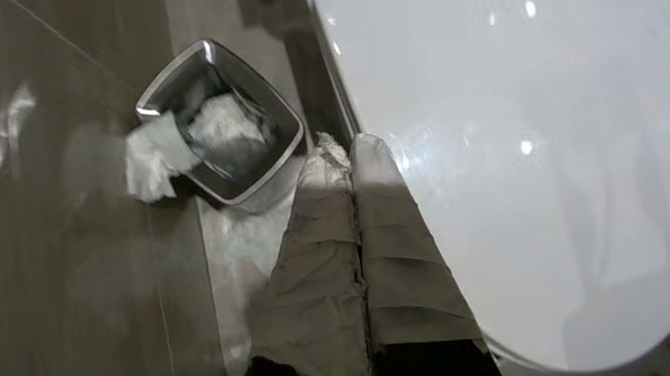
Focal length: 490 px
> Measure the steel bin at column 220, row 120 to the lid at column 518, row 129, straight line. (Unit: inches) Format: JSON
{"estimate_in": 19}
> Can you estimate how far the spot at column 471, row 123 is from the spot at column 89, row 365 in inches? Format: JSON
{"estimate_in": 18}
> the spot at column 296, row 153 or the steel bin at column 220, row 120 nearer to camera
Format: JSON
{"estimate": "spot at column 296, row 153"}
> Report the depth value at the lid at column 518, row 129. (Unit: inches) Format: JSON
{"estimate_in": 21}
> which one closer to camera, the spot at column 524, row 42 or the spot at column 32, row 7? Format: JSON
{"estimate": "spot at column 32, row 7"}
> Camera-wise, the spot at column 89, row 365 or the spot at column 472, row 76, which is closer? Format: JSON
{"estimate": "spot at column 89, row 365"}
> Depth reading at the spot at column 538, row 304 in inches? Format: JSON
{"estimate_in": 20}
